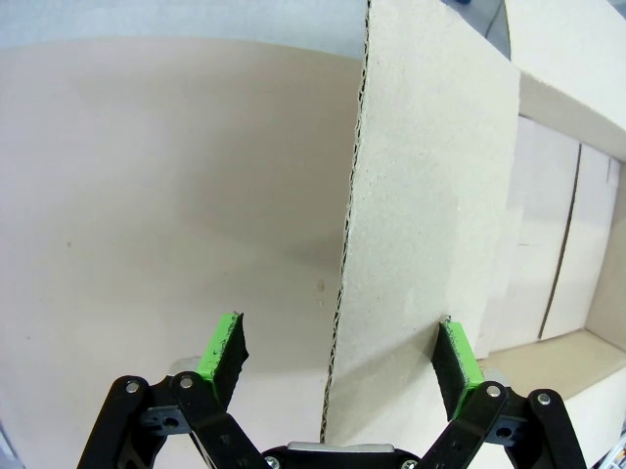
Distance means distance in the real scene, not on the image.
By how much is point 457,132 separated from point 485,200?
0.037 meters

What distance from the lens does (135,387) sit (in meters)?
0.094

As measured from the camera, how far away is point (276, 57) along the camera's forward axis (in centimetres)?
22.3

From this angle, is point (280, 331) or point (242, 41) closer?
point (242, 41)

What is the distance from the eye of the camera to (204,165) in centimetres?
23.0

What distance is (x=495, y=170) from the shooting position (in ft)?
0.474

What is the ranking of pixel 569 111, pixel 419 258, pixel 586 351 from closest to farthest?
pixel 419 258
pixel 569 111
pixel 586 351

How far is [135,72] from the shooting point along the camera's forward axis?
19.9cm

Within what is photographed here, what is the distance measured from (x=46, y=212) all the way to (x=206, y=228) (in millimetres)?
123

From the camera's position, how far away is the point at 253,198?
0.804 ft

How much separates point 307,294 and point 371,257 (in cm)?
15.8

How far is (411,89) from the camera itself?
0.114 m

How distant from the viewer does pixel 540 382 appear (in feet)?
0.905

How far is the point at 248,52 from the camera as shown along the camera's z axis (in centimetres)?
21.7

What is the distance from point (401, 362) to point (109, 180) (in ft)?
0.697

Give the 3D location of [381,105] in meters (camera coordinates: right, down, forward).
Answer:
(0.023, -0.045, 0.111)

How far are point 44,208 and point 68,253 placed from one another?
0.038m

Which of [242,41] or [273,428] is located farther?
[273,428]

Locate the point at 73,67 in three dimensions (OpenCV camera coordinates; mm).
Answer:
(-163, -118, 182)

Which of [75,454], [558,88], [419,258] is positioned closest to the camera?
[419,258]

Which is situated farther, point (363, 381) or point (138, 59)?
point (138, 59)

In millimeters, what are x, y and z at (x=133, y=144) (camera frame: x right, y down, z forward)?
(-121, -64, 212)

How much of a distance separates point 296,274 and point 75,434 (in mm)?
269
